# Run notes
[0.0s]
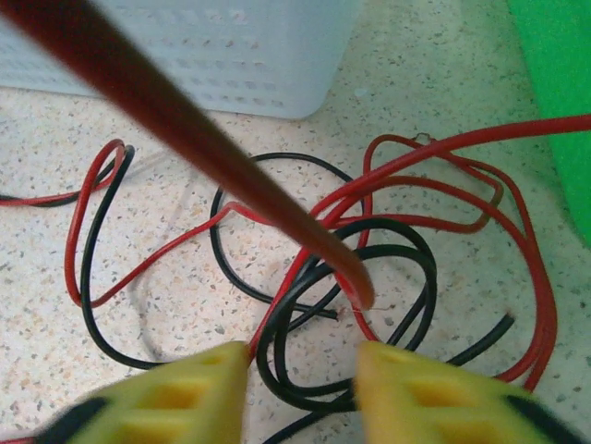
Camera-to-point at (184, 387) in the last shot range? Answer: about 0.072 m
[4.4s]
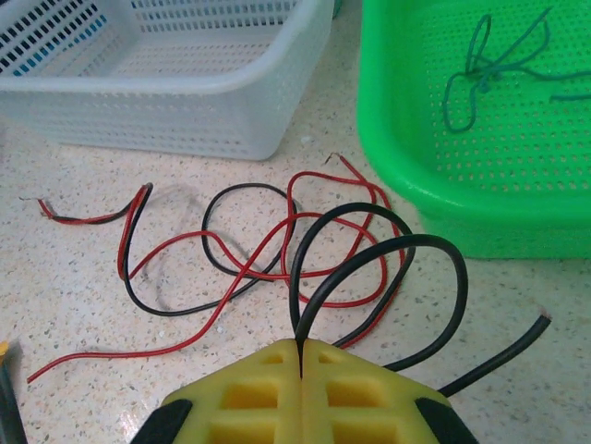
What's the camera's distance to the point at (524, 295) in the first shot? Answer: about 0.142 m
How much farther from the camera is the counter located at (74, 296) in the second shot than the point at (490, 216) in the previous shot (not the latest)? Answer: 0.114 m
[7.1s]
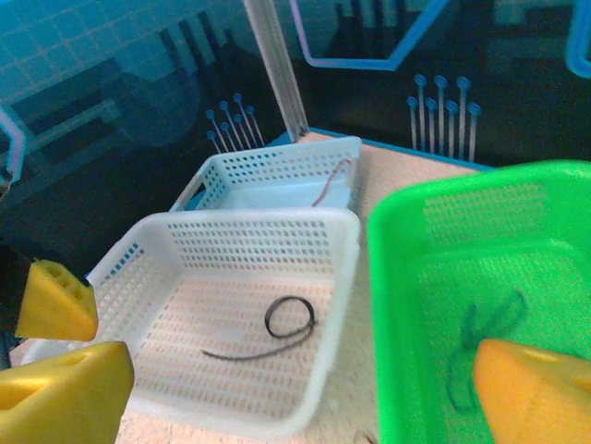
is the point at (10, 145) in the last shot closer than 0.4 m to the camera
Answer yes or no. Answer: no
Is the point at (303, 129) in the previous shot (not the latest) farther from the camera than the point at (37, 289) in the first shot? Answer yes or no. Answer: yes
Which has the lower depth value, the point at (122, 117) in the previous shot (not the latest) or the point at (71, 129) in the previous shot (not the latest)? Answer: the point at (122, 117) in the previous shot (not the latest)
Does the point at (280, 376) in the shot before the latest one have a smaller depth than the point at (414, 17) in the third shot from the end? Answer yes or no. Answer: yes
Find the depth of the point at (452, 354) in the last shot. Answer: about 0.368 m
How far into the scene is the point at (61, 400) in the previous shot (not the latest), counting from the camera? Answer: about 0.228 m
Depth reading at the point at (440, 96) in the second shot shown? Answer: about 0.306 m
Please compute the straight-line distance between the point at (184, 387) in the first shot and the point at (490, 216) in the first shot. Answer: about 0.143 m
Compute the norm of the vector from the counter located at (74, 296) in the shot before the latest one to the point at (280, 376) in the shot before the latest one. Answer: about 0.262 m
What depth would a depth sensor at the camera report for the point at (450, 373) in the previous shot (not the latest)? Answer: about 0.191 m
